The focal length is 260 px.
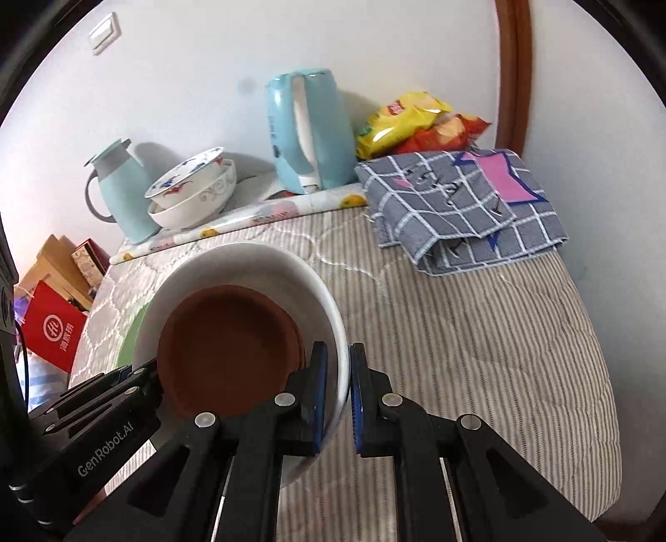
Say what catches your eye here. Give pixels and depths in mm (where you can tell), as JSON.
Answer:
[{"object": "red bag", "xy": [52, 329]}, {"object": "white bowl", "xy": [250, 263], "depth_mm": 131}, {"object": "brown bowl", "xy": [229, 346], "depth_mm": 115}]

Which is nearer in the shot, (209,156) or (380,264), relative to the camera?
(380,264)

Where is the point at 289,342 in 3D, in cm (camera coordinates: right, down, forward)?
(-2.2, 2.6, 11.3)

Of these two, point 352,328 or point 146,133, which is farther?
point 146,133

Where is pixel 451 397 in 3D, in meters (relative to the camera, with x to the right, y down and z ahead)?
(0.103, 0.103, 0.203)

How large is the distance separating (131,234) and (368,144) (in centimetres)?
53.7

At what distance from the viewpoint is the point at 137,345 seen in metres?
0.107

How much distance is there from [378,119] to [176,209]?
376 mm

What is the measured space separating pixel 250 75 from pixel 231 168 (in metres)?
0.195

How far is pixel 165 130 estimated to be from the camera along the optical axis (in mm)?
390

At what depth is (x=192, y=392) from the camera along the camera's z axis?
10.0 centimetres

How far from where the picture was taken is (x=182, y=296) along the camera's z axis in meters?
0.127

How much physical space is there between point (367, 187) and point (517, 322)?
9.64 inches

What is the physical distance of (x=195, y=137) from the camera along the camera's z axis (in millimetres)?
422

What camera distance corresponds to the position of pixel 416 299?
26.9 cm

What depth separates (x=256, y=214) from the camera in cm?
37.4

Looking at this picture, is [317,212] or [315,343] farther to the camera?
[317,212]

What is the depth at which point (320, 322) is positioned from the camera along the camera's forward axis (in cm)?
11.8
